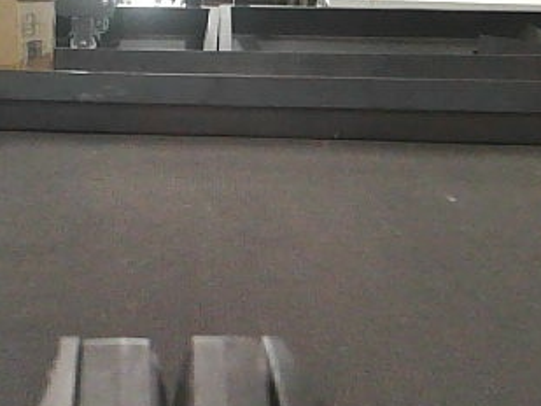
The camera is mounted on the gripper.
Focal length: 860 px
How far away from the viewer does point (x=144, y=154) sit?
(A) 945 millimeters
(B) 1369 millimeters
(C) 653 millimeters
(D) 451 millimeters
(A)

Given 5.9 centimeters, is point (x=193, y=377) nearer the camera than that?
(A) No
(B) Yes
(A)

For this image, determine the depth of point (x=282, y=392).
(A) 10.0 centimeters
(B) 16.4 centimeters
(A)

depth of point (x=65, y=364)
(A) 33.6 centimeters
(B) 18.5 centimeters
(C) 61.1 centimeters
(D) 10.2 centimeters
(D)

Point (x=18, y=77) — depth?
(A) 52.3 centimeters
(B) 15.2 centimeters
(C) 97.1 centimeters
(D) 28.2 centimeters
(C)

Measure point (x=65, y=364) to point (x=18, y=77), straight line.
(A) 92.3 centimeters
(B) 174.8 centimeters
(A)

